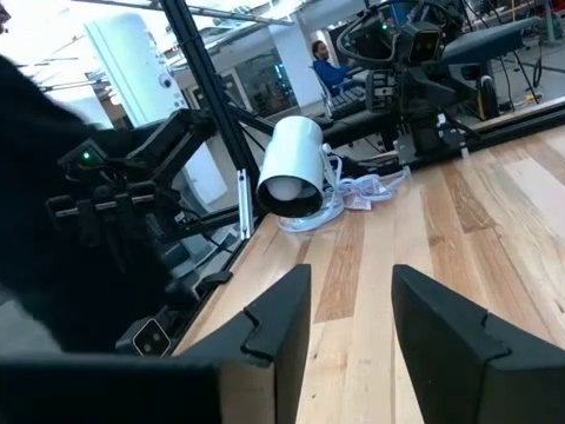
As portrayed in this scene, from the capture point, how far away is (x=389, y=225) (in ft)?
1.791

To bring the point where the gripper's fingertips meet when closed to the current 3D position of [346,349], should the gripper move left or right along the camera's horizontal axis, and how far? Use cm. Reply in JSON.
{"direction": "right", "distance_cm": 4.0}

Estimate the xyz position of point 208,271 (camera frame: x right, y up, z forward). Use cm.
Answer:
(-12.2, -10.0, 65.8)

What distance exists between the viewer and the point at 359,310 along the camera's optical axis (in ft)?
1.304

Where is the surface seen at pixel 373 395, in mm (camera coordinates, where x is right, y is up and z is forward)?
(72, -144, 293)

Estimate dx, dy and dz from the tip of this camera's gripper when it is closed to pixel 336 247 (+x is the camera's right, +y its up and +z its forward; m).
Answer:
(0.058, -0.033, 0.443)

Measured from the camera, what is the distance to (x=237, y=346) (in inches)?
2.47

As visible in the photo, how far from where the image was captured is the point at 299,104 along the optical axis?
16.722 ft

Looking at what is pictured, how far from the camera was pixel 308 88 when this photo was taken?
5022mm

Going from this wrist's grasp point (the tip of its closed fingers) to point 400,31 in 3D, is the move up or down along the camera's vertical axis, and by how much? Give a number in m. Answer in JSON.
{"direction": "up", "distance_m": 0.281}

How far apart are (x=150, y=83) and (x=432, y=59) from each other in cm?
443.9

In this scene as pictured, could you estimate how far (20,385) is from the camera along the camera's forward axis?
0.123 ft

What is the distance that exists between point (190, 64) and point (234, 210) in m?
0.326

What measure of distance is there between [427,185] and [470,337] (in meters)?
0.597

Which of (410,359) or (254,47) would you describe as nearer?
(410,359)

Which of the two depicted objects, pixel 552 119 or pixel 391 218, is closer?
pixel 391 218

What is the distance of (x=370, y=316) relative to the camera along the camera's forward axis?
0.382m

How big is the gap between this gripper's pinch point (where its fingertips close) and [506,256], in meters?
0.340

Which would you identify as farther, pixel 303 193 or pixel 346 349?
pixel 303 193

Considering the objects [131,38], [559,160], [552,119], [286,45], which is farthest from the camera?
[286,45]

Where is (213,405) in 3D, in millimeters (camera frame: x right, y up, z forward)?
(-6, -18, 37)

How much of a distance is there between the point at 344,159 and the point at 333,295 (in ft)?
1.203

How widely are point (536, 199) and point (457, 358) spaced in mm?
476

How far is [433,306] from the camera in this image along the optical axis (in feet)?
0.242

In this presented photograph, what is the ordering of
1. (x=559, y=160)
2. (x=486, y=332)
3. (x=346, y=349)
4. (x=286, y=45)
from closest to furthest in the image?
(x=486, y=332) < (x=346, y=349) < (x=559, y=160) < (x=286, y=45)

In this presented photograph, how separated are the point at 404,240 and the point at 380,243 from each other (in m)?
0.033

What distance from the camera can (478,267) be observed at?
37.7 centimetres
